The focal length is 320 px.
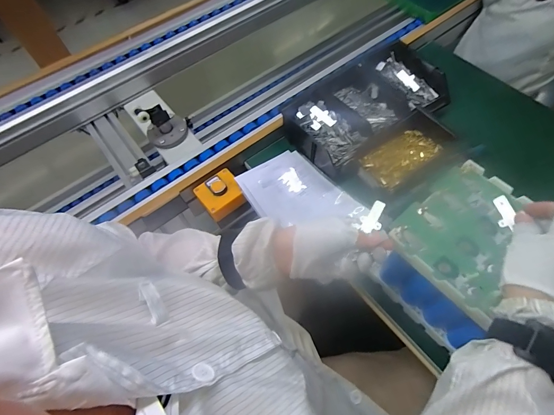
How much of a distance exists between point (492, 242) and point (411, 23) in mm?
675

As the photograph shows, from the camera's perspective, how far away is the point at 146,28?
0.876 metres

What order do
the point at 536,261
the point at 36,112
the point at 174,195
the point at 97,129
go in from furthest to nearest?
the point at 97,129 > the point at 36,112 > the point at 174,195 > the point at 536,261

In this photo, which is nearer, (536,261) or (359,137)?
(536,261)

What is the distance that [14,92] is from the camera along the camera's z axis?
0.783 m

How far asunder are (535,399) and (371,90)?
601 mm

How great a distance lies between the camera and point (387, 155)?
61.3 centimetres

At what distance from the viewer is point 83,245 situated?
285 millimetres

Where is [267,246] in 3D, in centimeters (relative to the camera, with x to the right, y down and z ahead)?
(-1.1, 4.8, 38.9)

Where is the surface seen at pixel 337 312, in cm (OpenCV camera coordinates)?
(14.9, 25.7, 78.3)

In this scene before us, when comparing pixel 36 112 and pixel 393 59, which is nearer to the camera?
pixel 393 59

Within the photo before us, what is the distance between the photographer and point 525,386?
266 mm

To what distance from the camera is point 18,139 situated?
78.3cm

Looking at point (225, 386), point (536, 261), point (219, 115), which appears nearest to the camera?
point (225, 386)

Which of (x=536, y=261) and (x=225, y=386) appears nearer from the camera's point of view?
(x=225, y=386)

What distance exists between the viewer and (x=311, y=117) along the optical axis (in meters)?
0.653

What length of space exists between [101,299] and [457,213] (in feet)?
1.392

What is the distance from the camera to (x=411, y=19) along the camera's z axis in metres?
0.823

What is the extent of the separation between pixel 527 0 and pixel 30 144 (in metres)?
1.222

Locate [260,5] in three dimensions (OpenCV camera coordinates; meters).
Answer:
(-0.051, -0.606, 0.955)

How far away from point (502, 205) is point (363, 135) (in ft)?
1.012

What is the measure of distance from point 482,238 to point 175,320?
14.97 inches

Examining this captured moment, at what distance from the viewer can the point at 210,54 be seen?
0.951 m
